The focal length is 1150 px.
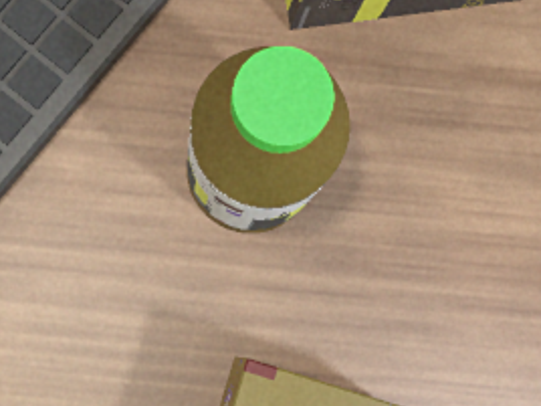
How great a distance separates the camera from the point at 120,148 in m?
0.48

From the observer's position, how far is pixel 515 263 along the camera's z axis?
1.598 ft

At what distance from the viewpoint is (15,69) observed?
46.5cm

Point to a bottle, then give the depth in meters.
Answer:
(265, 138), 0.340 meters

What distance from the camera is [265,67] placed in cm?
34.3

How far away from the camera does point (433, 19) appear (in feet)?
1.63

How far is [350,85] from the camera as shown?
491 millimetres

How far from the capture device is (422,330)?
0.48 meters

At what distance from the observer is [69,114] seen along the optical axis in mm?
472
